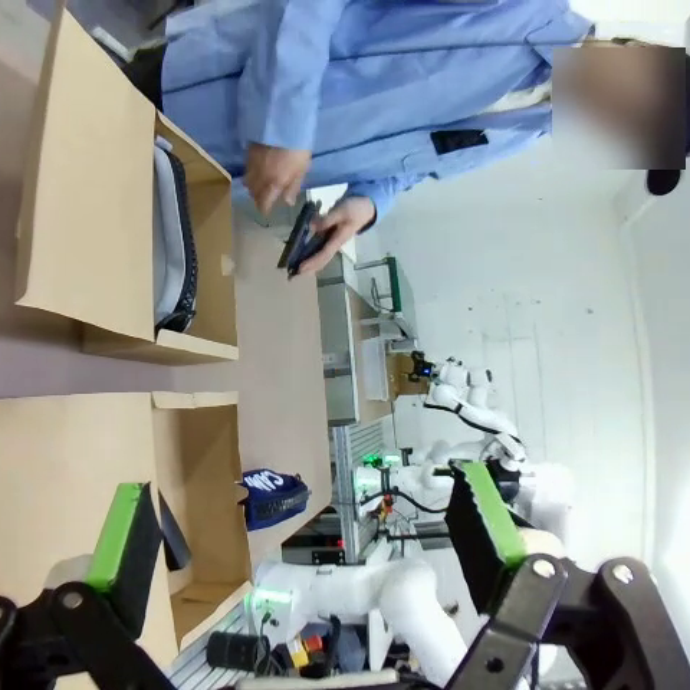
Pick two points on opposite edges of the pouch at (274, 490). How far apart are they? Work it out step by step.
Actual size ≈ 8.1 cm
Opposite edges: (271, 471), (280, 522)
Size in pixels = √((280 - 271)² + (522 - 471)²) = 52 px
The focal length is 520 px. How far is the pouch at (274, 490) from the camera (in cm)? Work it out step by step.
Distance = focal length × actual size / size in pixels = 520 × 8.1 / 52 = 81.0 cm
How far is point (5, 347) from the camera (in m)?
0.387
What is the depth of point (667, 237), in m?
2.720
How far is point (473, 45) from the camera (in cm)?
63.1
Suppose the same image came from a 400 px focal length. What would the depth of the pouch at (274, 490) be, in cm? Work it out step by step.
Distance = focal length × actual size / size in pixels = 400 × 8.1 / 52 = 62.3 cm
